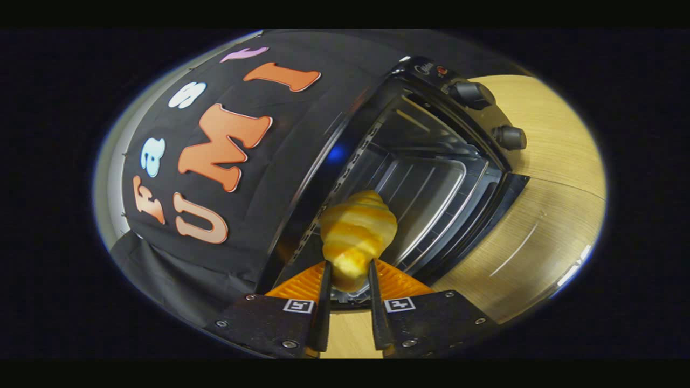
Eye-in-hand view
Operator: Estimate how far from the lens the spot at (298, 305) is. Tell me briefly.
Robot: 6.6 cm or so.
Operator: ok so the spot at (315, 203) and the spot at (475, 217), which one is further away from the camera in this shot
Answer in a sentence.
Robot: The spot at (475, 217) lies farther out.
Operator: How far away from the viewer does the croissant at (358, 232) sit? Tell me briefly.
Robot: Looks like 13.7 cm.
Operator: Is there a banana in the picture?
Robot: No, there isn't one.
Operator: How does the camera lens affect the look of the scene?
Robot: The scene has strong fisheye distortion, with a rounded view surrounded by black.
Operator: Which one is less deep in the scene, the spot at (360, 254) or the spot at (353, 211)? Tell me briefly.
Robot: Should be the spot at (360, 254).
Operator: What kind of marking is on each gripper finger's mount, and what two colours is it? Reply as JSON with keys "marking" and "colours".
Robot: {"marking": "square fiducial tag", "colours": ["black", "white"]}
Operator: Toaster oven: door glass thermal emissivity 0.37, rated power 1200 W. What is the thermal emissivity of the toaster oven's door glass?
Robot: The door glass has a thermal emissivity of 0.37.
